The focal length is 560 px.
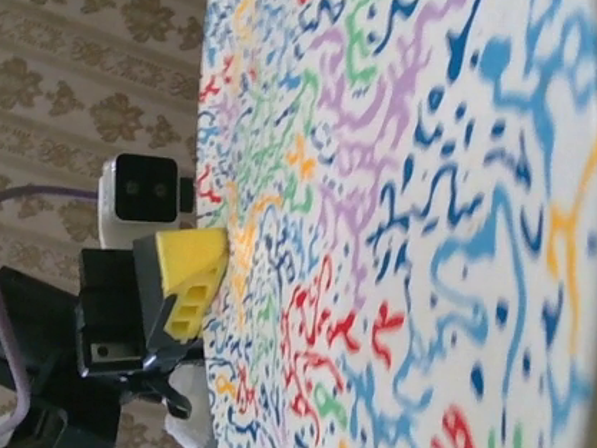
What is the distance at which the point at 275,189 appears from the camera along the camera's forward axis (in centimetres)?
18.2

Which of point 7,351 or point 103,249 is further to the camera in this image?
point 7,351

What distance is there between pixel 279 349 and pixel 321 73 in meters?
0.087

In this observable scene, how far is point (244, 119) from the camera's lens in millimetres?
219

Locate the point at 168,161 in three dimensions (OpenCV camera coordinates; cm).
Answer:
(-8.1, -3.9, 34.4)

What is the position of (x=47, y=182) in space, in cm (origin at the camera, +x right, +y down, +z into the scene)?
(-33.3, -5.5, 72.2)

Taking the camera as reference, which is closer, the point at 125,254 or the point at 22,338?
the point at 125,254

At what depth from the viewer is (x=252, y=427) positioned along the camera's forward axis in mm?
205

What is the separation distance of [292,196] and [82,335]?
0.585 ft

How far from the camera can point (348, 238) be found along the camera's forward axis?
0.418ft

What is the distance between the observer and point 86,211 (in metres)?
0.738

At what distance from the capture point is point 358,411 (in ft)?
0.400

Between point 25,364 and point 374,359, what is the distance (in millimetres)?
303

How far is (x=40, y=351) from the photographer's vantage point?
1.117 ft

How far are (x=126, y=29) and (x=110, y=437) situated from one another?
0.564m

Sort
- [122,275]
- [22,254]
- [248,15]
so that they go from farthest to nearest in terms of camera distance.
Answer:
[22,254] > [122,275] > [248,15]

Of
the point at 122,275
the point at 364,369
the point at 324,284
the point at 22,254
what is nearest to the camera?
the point at 364,369

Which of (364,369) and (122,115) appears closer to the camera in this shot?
(364,369)

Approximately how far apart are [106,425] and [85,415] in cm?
1.6

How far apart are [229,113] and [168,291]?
0.086 metres

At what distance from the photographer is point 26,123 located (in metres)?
0.711

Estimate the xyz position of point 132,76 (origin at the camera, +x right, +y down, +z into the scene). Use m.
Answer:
(-0.225, -0.199, 0.747)

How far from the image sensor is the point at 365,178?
12.0cm
